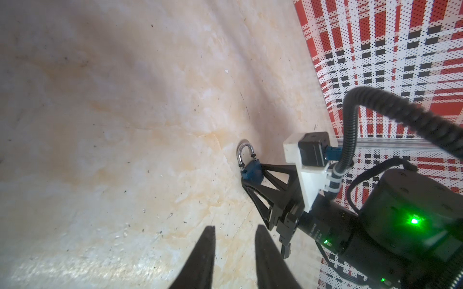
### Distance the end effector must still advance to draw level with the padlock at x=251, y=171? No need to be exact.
Around 17cm to go.

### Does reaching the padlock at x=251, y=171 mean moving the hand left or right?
Should be right.

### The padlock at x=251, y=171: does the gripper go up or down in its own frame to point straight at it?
Move down.

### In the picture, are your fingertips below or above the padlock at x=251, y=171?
The fingertips appear below the padlock at x=251, y=171 in the picture.

